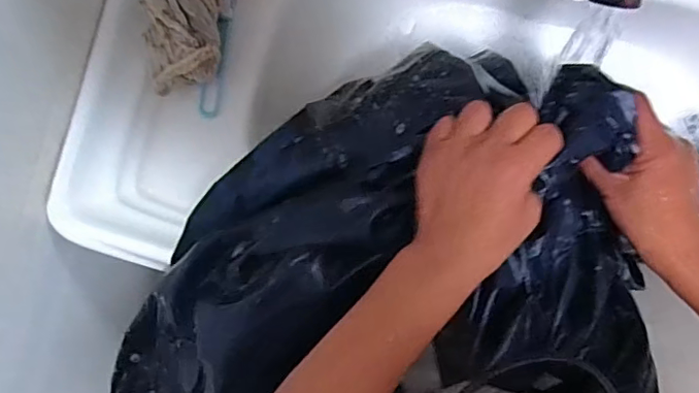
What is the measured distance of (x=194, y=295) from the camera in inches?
18.79

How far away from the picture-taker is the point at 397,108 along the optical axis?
466mm

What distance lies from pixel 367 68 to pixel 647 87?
304 mm

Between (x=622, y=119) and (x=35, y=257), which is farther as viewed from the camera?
(x=35, y=257)

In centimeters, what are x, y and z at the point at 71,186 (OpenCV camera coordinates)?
(-25.3, -0.9, 54.2)

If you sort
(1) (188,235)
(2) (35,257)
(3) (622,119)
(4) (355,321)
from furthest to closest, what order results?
(2) (35,257) > (1) (188,235) > (3) (622,119) > (4) (355,321)

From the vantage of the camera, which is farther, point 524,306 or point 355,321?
point 524,306

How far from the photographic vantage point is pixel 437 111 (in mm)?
449

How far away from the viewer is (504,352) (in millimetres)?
392

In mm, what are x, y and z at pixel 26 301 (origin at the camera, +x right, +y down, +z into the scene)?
(-299, 98, 547)

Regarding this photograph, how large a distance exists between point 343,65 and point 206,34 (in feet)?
0.519

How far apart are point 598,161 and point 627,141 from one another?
25 millimetres

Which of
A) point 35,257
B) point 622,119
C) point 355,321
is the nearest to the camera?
point 355,321

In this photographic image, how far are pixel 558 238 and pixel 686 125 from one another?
284 mm

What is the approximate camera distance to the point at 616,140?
39.6cm

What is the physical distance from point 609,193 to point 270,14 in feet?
1.152

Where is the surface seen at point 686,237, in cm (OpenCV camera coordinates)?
(23.4, 2.9, 39.1)

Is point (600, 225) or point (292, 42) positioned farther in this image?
point (292, 42)

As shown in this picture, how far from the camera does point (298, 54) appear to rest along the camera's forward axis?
59.5 cm

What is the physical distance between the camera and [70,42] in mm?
512

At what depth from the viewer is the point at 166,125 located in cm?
57.0

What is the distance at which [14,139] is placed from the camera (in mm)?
494

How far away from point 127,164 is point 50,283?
0.462ft
